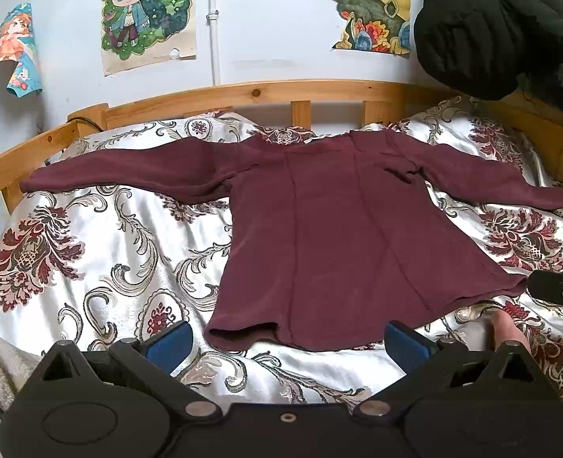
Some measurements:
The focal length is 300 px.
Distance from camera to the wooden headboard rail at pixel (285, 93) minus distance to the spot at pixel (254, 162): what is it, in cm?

Taking the spot at pixel (254, 162) as the reference, the wooden headboard rail at pixel (285, 93) is farther away by 9.4 centimeters.

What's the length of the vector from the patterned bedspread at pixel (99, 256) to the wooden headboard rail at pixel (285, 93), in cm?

The 3D distance between the patterned bedspread at pixel (99, 256) and the wooden headboard rail at pixel (285, 93) comes to 54.0 centimeters.

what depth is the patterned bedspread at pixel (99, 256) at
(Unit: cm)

In camera coordinates, the patterned bedspread at pixel (99, 256) has a depth of 30.6 centimeters.

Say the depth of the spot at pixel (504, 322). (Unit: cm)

The camera's distance to the spot at pixel (504, 322) comes out to 21.9 centimeters.

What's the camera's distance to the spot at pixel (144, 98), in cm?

The spot at pixel (144, 98) lies at roughly 65.5 centimeters from the camera.

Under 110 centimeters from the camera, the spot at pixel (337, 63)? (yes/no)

yes

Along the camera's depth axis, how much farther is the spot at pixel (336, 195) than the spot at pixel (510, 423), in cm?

Measured from the camera, the spot at pixel (336, 195) sits behind the spot at pixel (510, 423) by 44.3 centimeters.

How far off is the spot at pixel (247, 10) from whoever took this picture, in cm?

Relative to the camera, the spot at pixel (247, 10) sits at a depth of 59.3 centimeters.

